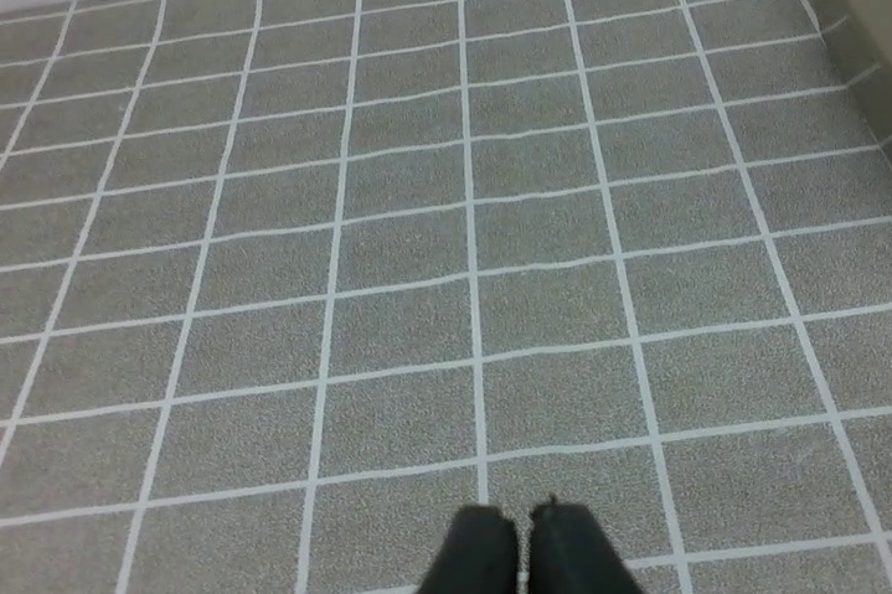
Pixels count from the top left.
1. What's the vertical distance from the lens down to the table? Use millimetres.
Approximately 234 mm
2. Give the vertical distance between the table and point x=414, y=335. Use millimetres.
Approximately 0 mm
